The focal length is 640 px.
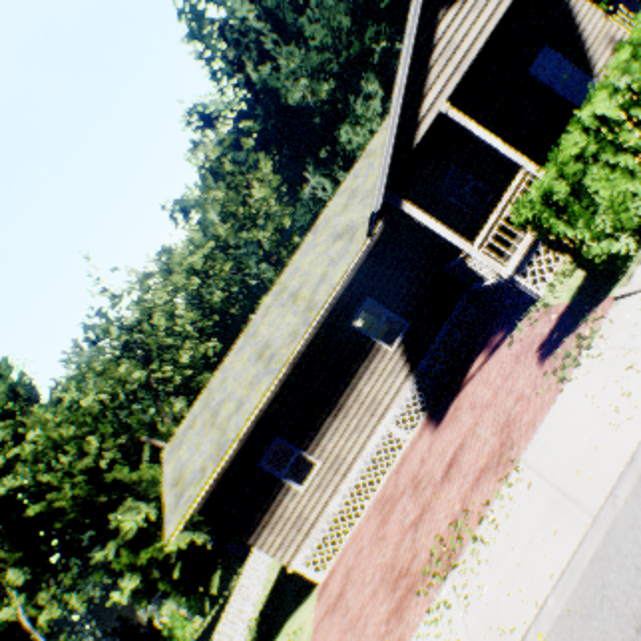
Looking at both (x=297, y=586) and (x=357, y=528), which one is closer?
(x=357, y=528)

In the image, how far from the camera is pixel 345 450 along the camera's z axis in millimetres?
19757

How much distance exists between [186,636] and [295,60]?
56.1m

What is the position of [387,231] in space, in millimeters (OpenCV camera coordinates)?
(2171, -2763, 19776)

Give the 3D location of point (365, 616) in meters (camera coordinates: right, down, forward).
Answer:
(0.99, 6.02, 13.13)

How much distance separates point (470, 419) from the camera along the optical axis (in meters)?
14.3

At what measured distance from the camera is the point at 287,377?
65.3 feet

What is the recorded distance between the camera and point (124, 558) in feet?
133

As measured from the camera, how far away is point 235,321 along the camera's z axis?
67.6m

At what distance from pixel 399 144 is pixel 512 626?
10.9m

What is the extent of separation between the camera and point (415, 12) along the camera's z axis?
14.3 metres

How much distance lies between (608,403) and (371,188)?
1458 cm

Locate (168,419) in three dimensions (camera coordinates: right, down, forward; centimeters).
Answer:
(-963, 654, 4536)

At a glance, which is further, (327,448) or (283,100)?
(283,100)

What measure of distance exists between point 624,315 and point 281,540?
13914 mm

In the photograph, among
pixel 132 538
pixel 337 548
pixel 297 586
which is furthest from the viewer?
pixel 132 538

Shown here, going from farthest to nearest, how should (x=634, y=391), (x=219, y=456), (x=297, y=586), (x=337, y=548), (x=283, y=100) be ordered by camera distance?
(x=283, y=100)
(x=297, y=586)
(x=337, y=548)
(x=219, y=456)
(x=634, y=391)

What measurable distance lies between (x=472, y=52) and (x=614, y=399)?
10.2 m

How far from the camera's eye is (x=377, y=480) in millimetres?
21128

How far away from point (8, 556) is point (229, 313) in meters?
25.2

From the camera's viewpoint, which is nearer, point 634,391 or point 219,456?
point 634,391

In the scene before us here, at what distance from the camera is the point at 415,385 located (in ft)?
64.8

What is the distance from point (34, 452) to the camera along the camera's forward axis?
4248 cm
